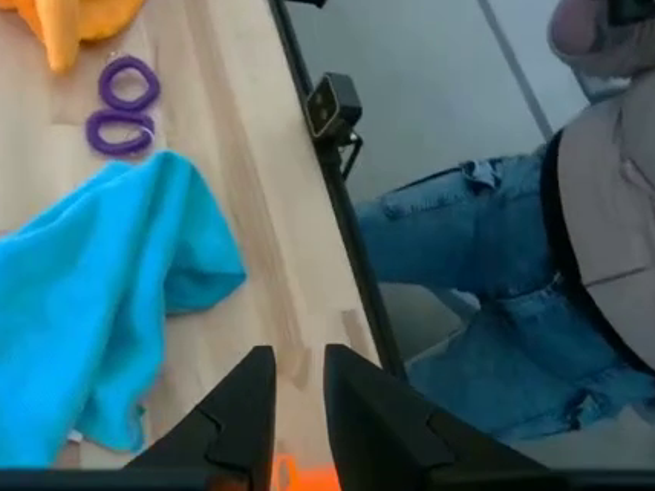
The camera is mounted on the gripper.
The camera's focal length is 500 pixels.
Counting only the direction the gripper points, the cloth @ x=26, y=357 is ahead of the jaw tips by 156 millimetres.
Laterally, the cloth @ x=26, y=357 lies away from the gripper tips by 144 millimetres to the left.
